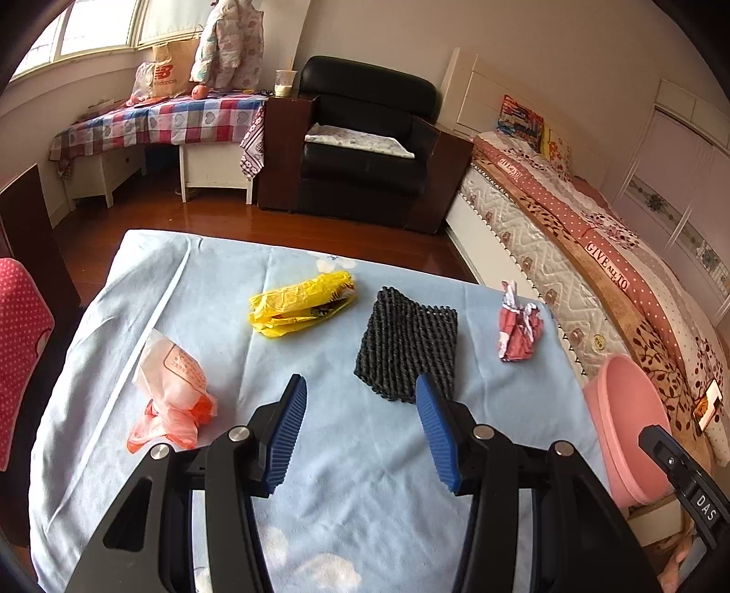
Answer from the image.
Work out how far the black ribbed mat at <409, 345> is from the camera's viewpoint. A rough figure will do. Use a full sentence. The black ribbed mat at <409, 345> appears at a camera distance of 23 centimeters.
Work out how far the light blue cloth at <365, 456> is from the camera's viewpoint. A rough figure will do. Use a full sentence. The light blue cloth at <365, 456> appears at a camera distance of 17 centimeters.
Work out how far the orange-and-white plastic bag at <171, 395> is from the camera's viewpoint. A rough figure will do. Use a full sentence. The orange-and-white plastic bag at <171, 395> appears at a camera distance of 13 centimeters.
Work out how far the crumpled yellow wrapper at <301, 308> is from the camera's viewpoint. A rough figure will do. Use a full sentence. The crumpled yellow wrapper at <301, 308> appears at a camera distance of 22 centimeters.
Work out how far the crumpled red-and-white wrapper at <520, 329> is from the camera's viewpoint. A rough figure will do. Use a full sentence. The crumpled red-and-white wrapper at <520, 329> appears at a camera distance of 26 centimeters.
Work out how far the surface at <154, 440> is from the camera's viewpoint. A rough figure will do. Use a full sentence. The surface at <154, 440> appears at a camera distance of 13 centimeters.
